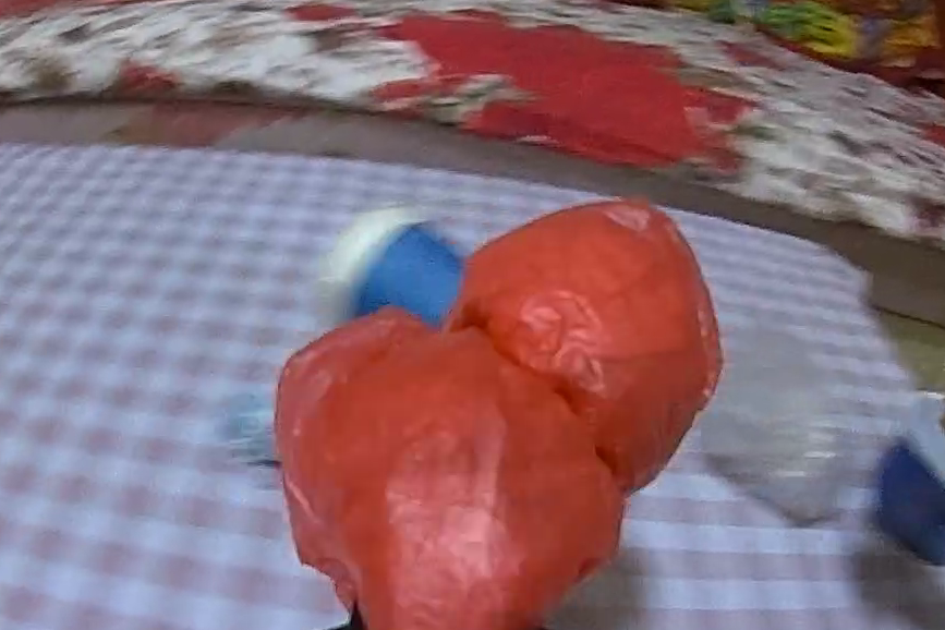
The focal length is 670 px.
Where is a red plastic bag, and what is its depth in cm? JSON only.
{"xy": [593, 295], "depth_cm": 10.5}
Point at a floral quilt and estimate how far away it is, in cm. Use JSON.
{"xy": [198, 15], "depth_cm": 51.0}
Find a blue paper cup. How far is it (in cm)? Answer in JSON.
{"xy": [932, 507], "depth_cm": 24.7}
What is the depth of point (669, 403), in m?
0.108
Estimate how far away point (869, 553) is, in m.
0.267
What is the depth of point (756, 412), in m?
0.262
